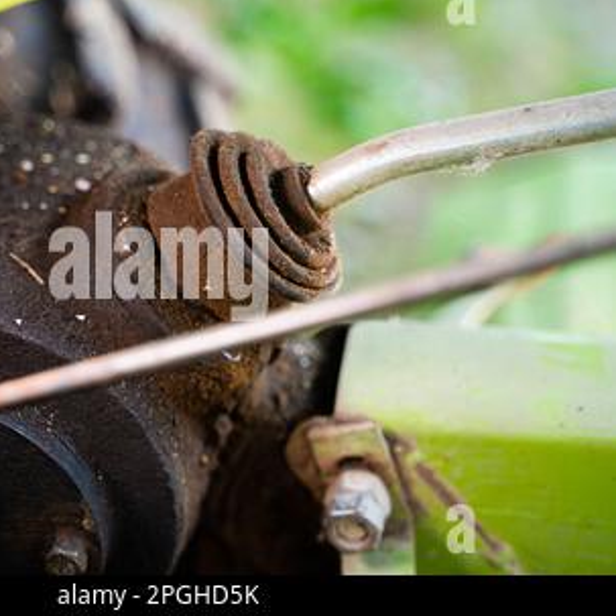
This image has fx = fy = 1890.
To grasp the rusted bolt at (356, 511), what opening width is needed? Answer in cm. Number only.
1.7
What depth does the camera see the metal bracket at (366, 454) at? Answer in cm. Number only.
48.7
